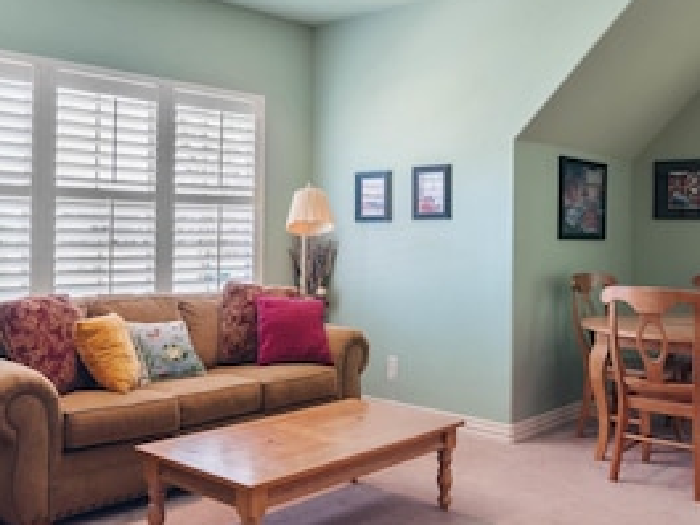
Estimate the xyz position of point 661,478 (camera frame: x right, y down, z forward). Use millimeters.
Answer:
(1545, 1075, 4041)

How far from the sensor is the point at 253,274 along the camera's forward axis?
5.09m

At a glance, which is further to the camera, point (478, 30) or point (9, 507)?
point (478, 30)

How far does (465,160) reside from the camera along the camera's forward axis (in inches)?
187

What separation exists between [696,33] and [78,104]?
3697 millimetres

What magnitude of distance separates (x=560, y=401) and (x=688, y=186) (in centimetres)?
184

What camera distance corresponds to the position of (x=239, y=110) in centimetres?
495

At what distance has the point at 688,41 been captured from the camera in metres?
4.82

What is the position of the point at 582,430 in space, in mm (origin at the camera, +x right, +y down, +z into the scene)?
(1397, 1018, 4868)

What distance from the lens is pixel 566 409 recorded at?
512 centimetres

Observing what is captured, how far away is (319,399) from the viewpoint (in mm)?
4206

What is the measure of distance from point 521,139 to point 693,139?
1761mm

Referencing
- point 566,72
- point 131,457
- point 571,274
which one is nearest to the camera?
point 131,457

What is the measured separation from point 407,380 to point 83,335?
2.28m

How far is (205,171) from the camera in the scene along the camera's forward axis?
4750mm

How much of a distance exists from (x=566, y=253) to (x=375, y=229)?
1.24m

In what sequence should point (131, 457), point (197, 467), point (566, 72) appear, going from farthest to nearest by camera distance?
point (566, 72), point (131, 457), point (197, 467)

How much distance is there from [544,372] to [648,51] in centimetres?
202

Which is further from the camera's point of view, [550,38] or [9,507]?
[550,38]

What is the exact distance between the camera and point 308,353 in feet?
14.1

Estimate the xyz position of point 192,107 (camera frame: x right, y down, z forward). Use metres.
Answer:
(-0.99, -0.97, 4.65)

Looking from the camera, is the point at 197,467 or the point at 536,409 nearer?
the point at 197,467

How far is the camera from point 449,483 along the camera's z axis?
11.3ft
